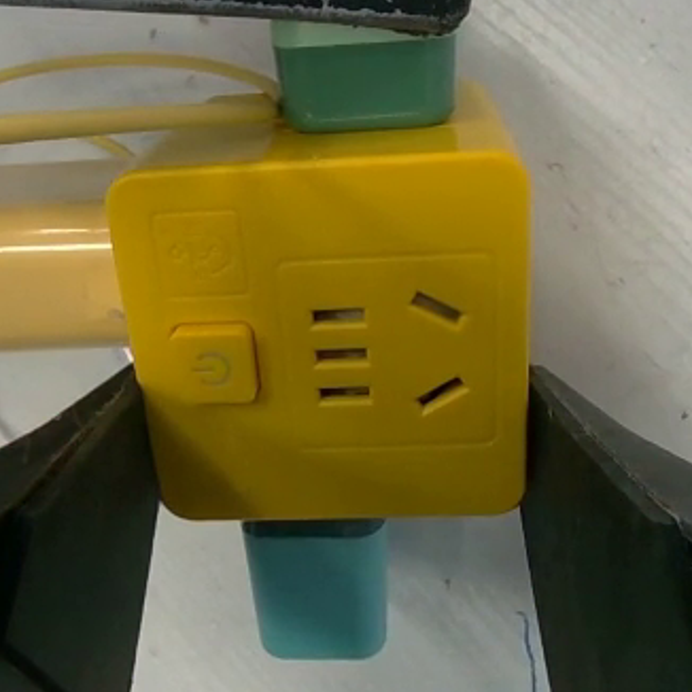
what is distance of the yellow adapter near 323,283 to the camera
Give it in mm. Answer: 117 mm.
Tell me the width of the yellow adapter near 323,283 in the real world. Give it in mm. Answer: 57 mm.
